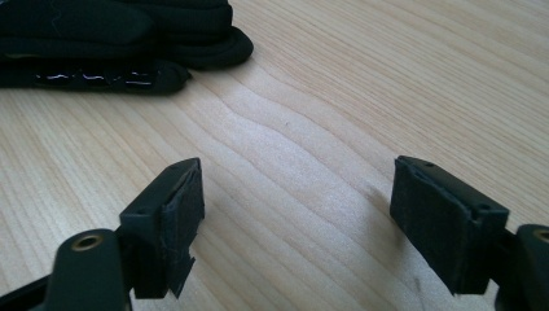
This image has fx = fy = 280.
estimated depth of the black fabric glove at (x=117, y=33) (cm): 12
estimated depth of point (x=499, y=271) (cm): 6
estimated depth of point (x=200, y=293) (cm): 9
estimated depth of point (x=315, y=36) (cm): 15
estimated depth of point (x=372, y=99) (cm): 13
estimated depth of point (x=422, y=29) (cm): 15
